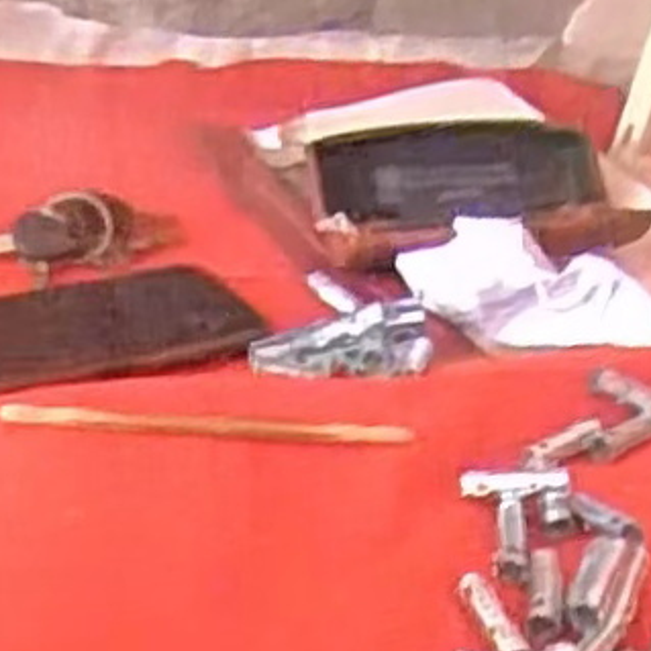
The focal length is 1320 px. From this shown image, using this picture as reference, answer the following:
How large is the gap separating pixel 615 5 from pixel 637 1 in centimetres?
1.9

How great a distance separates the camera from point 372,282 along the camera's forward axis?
623mm

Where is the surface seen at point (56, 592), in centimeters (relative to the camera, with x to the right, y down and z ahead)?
(-9.6, 9.6, 48.0)

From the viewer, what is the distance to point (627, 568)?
17.04 inches

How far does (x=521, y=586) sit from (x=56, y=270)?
0.284 m

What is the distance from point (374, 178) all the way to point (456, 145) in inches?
1.91

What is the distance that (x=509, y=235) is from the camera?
2.018ft

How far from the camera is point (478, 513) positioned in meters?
0.476

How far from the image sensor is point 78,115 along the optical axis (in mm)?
765

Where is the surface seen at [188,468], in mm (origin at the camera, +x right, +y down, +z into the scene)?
(-49, 51, 479)

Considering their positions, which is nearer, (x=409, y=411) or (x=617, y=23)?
(x=409, y=411)

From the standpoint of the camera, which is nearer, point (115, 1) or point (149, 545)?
point (149, 545)

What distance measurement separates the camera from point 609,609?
0.414 meters

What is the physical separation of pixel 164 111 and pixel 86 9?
0.234ft

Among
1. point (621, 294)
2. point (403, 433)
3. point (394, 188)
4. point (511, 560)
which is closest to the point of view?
point (511, 560)

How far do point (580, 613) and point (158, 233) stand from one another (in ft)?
1.089

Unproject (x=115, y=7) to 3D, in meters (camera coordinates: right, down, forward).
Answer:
(-0.116, -0.176, 0.752)

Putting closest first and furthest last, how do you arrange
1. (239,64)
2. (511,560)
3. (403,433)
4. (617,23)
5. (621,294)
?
(511,560) < (403,433) < (621,294) < (239,64) < (617,23)

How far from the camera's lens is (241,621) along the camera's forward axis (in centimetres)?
48.0

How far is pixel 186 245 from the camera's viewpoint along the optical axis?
662 millimetres

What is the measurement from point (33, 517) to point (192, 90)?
0.376 m

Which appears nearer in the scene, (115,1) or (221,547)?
(221,547)

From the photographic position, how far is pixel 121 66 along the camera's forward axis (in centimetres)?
77.5
